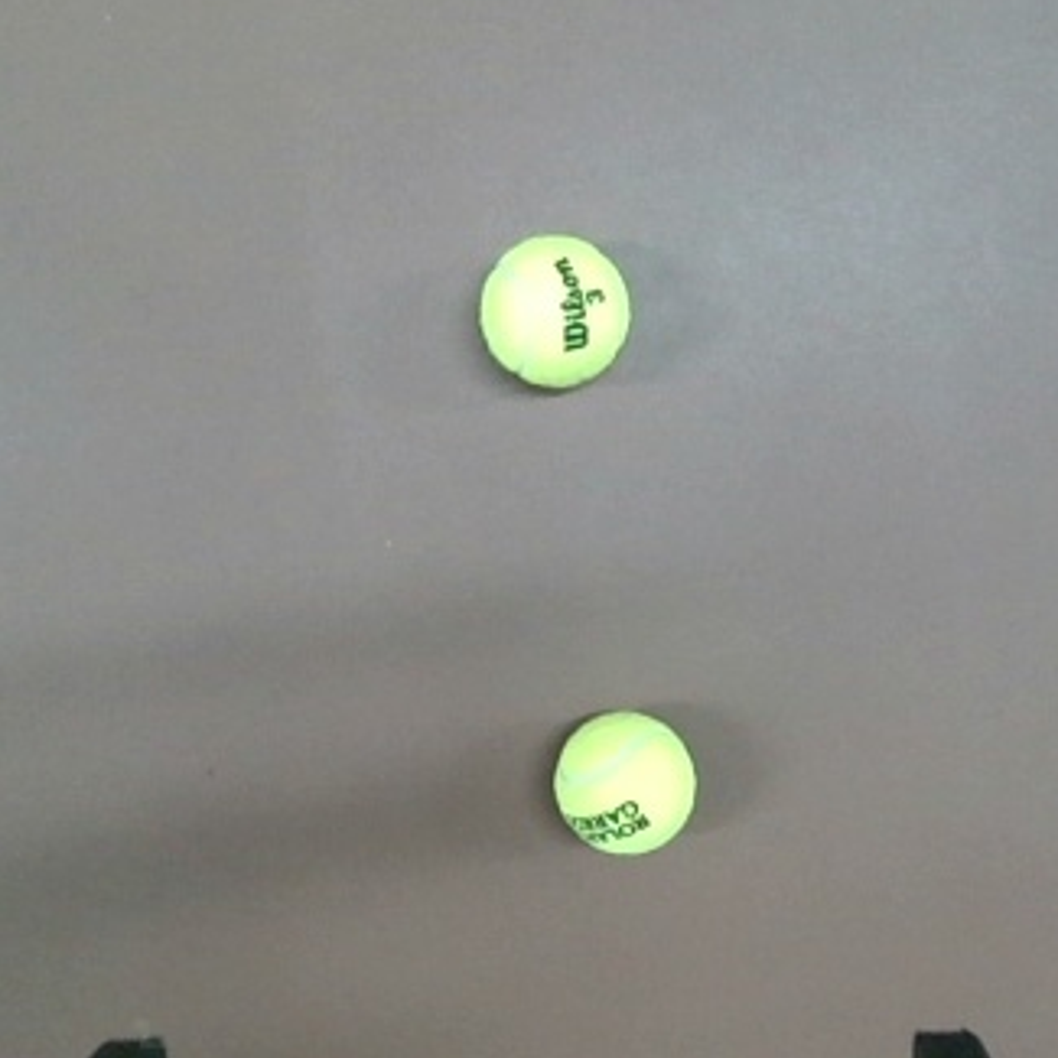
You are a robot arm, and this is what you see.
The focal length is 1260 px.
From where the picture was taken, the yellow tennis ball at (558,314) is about 551 millimeters away.
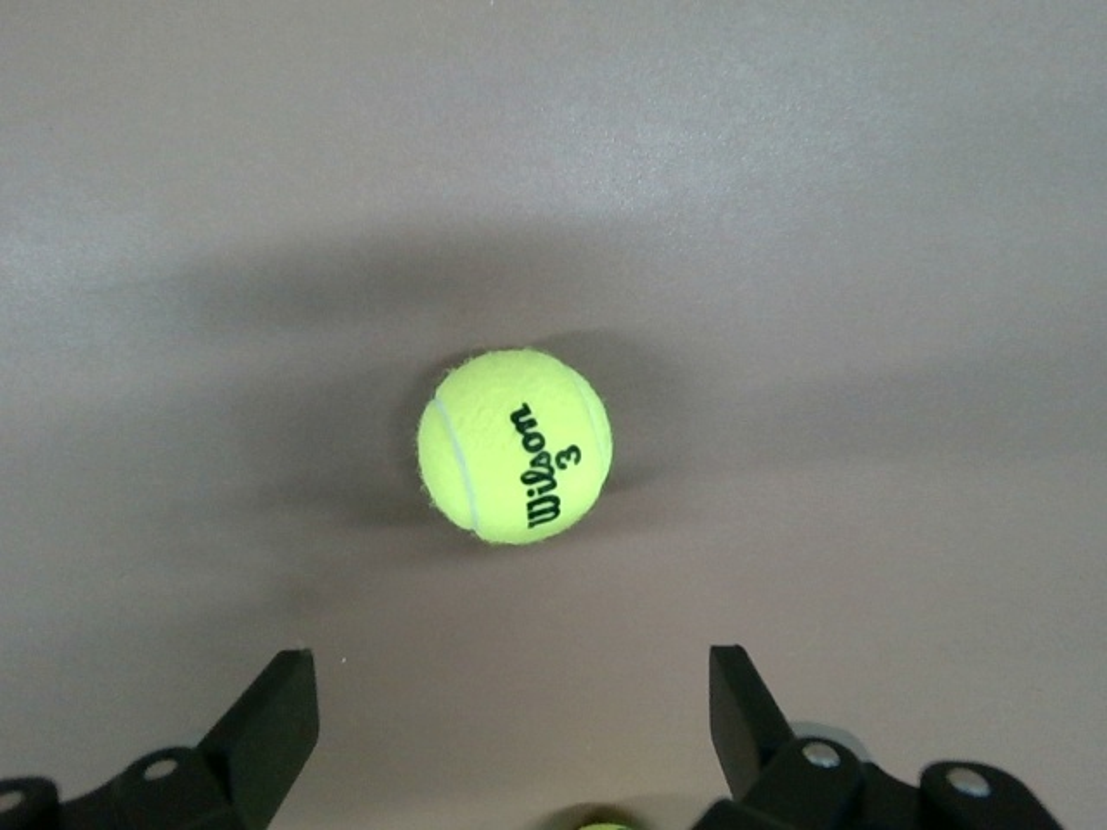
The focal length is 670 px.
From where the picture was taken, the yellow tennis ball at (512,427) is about 208 millimeters away.
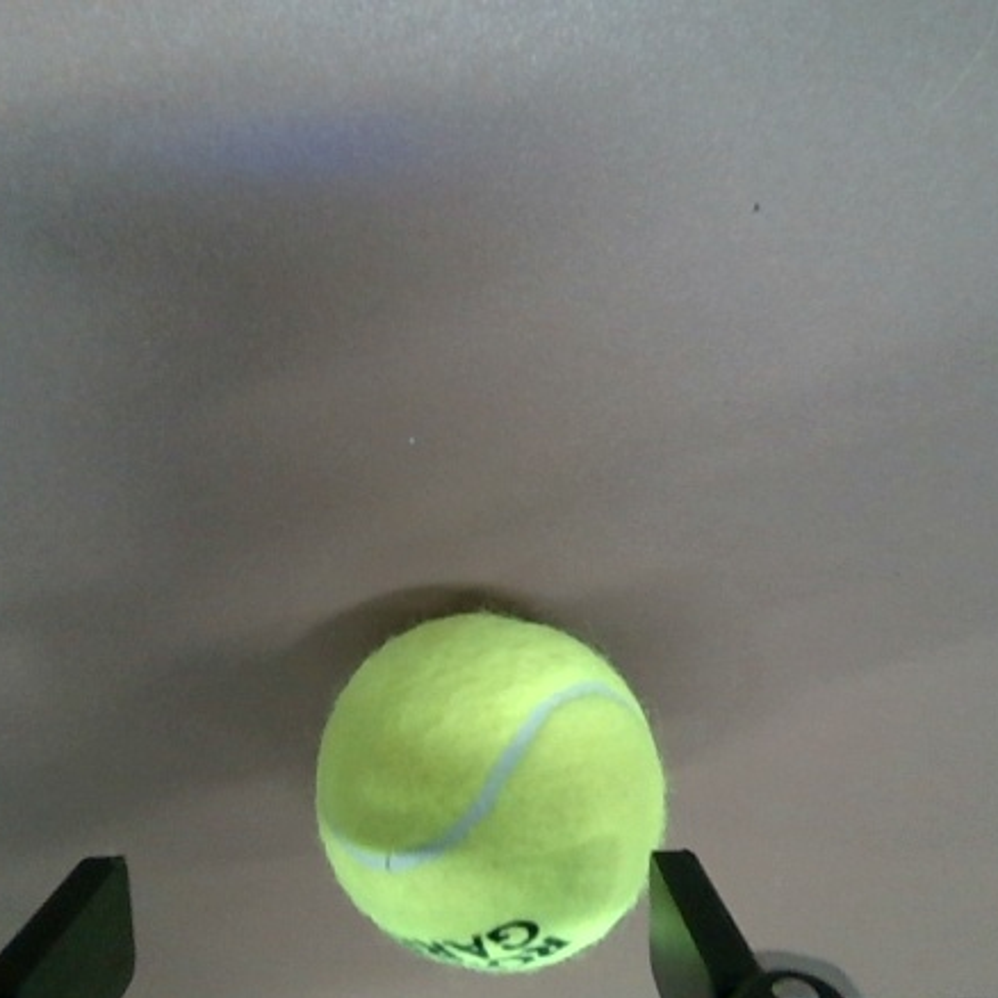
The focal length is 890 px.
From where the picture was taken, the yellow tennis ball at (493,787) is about 149 millimeters away.
